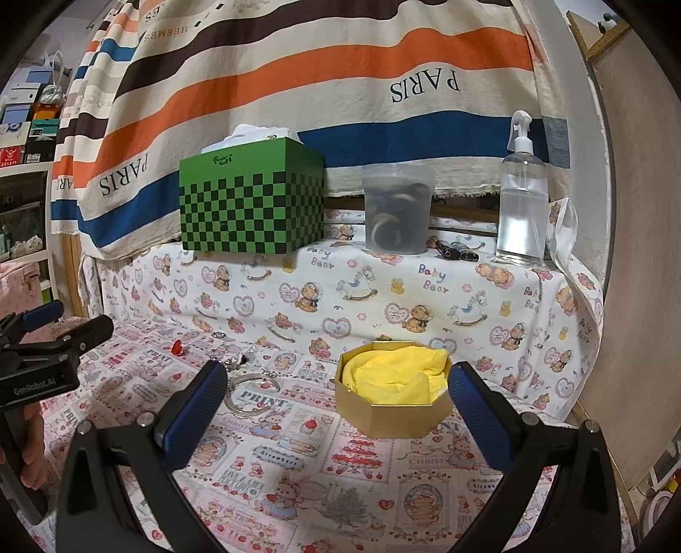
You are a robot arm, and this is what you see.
Nearer to camera: the spot at pixel (216, 299), or the spot at pixel (127, 295)? Use a full sentence.
=> Looking at the spot at pixel (216, 299) and the spot at pixel (127, 295), what sits nearer the lens is the spot at pixel (216, 299).
I'd like the distance from the camera to the spot at pixel (419, 125). No need to be exact. Use a full sentence.
=> The z-distance from the camera to the spot at pixel (419, 125) is 293 mm.
Does the spot at pixel (127, 349) sit beyond the 500 mm mark from the camera? Write 1 for yes and 0 for no.
=> 0
Estimate the camera's range to the spot at pixel (416, 77). No need to be exact. Use a full sentence.
=> The camera is separated from the spot at pixel (416, 77) by 259 mm.
How far is the spot at pixel (383, 64) from where the picture was taken? No need to be exact. Use a full sentence.
=> Relative to the camera, the spot at pixel (383, 64) sits at a depth of 282 mm.
Please report the distance between the lens and the spot at pixel (342, 335). No need to be exact. Use a full sentence.
=> The range from the camera to the spot at pixel (342, 335) is 317 mm.
